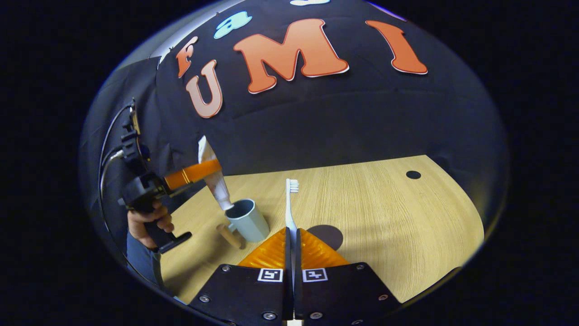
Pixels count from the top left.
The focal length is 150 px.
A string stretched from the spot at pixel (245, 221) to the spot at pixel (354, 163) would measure 42.7 cm.
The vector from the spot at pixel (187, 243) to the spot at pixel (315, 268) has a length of 39.5 cm.
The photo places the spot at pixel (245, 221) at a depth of 23.2 cm.
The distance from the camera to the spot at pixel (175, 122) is 65.0 cm.
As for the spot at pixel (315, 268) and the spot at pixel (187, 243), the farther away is the spot at pixel (187, 243).
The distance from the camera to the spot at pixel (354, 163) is 49.2 cm.
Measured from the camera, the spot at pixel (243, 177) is 62.8 cm away.
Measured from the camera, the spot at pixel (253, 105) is 48.3 cm away.
